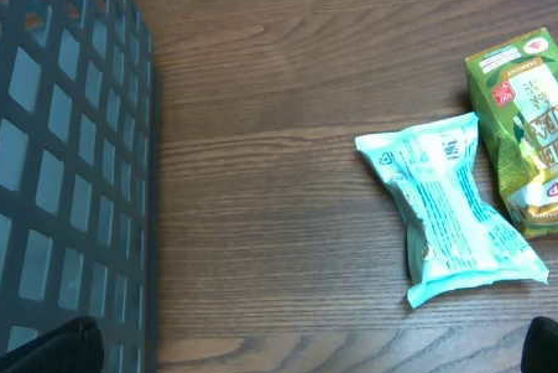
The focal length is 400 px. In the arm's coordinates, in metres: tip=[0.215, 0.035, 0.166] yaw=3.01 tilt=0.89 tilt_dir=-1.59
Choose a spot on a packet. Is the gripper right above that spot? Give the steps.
Packet: pixel (469, 252)
Spot straight below the gripper: (342, 364)
Gap right in the picture ~ 0.078 m
Gap up in the picture ~ 0.060 m
Picture right, in the arm's axes = (cos(yaw), sin(yaw)) = (cos(3.01), sin(3.01)) = (-0.991, 0.131)
Picture up, in the arm's axes = (-sin(yaw), cos(yaw)) = (-0.131, -0.991)
Move = gap right * picture right + gap up * picture up = 0.078 * (-0.991, 0.131) + 0.060 * (-0.131, -0.991) = (-0.085, -0.049) m
Goal = tip + move = (0.215, 0.035) + (-0.085, -0.049) = (0.130, -0.014) m
Distance to move = sqrt((-0.085)**2 + (-0.049)**2) = 0.098 m
Lined up (within 0.02 m)? 0.098 >= 0.02, so no
